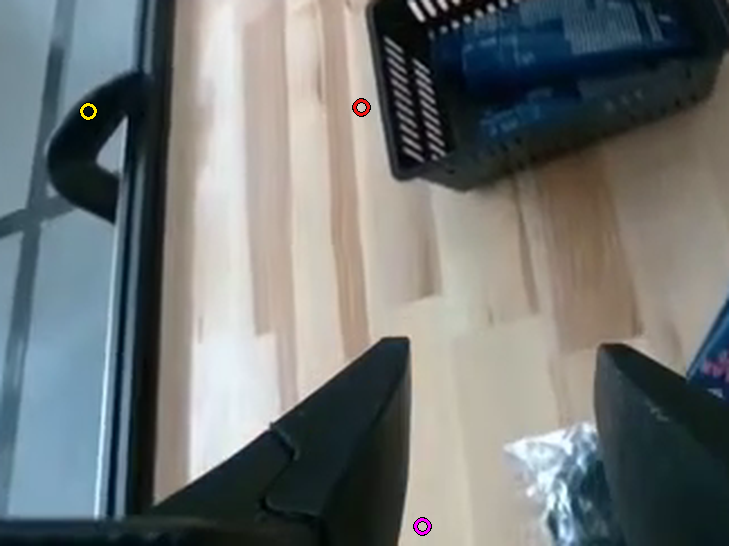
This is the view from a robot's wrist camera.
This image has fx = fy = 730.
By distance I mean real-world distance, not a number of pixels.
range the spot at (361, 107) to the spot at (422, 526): 23.8 cm.
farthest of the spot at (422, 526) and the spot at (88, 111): The spot at (88, 111).
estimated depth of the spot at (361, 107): 43.2 cm.
